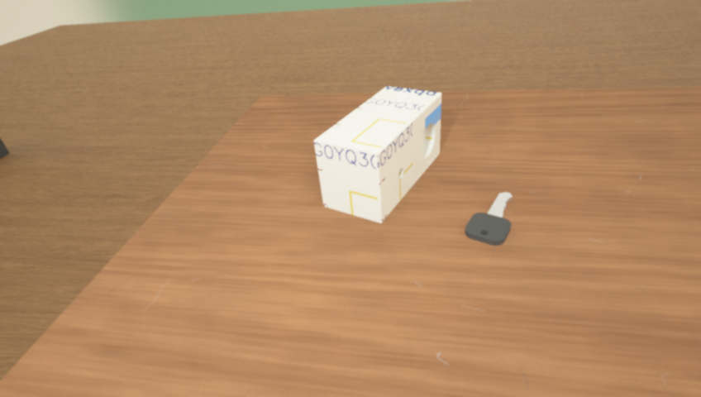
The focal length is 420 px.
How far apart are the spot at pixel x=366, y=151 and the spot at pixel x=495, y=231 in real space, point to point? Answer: 82 millimetres
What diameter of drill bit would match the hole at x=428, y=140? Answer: 23 millimetres
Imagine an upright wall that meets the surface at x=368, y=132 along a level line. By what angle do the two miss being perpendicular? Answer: 0°
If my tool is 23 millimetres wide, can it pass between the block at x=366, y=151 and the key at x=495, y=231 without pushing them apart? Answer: Yes
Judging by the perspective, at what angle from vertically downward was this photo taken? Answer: 56°
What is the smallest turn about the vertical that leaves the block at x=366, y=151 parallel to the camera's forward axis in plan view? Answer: 35°
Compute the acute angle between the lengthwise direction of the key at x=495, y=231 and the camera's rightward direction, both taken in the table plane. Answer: 57°
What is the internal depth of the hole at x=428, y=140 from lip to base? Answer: 7 millimetres
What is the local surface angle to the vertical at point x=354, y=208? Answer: 0°
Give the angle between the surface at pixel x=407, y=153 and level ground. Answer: 90°
